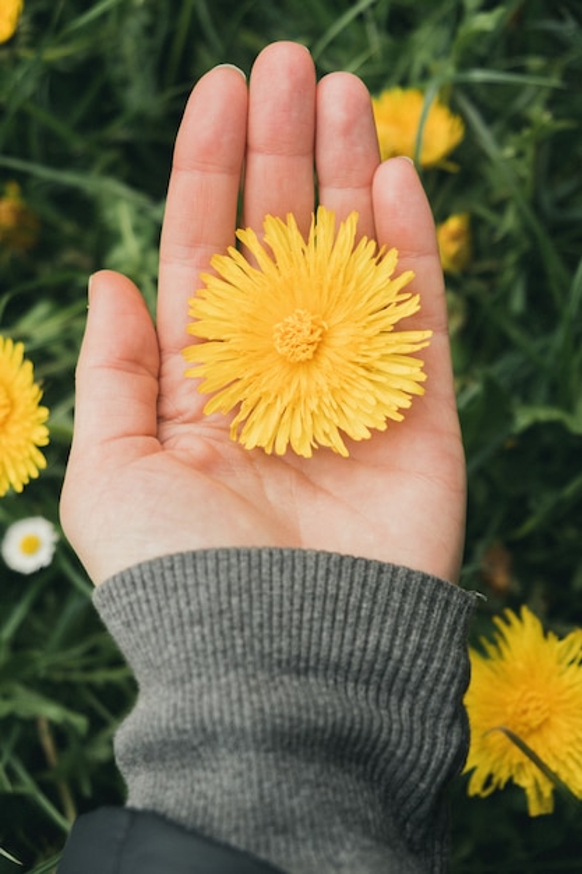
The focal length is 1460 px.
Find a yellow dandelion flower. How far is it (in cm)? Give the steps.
Location: (304, 338)
Edges: (288, 215), (324, 444)
Size in the image = √((324 − 288)² + (444 − 215)²) = 232 px
True size ≈ 5.2 cm
Depth = focal length × true size ÷ size in the image = 1460 × 5.2 ÷ 232 = 32.7 cm
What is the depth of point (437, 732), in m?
0.294
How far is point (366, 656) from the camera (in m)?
0.297
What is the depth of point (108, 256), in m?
0.406
